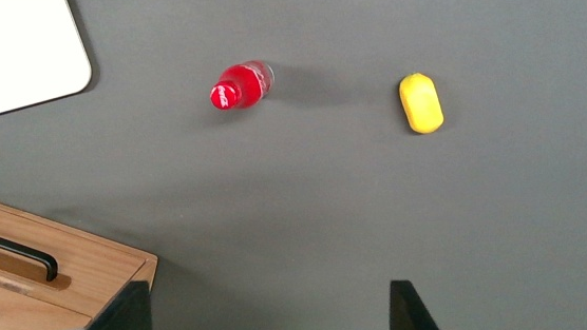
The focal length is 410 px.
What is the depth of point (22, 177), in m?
0.649
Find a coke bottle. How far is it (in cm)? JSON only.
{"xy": [241, 86], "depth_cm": 41.9}
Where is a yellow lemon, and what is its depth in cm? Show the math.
Pixel: (421, 101)
Endpoints: (412, 74), (429, 133)
Apparent span = √((429 − 412)² + (133 − 74)²) = 61 px
Actual span ≈ 8.1 cm
Distance = focal length × actual span ÷ apparent span = 410 × 8.1 ÷ 61 = 54.4 cm
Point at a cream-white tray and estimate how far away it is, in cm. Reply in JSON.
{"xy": [1, 12], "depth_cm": 58.2}
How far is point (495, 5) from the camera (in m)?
0.525
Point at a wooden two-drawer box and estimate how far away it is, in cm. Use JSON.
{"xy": [33, 275], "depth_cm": 53.2}
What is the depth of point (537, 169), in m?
0.574
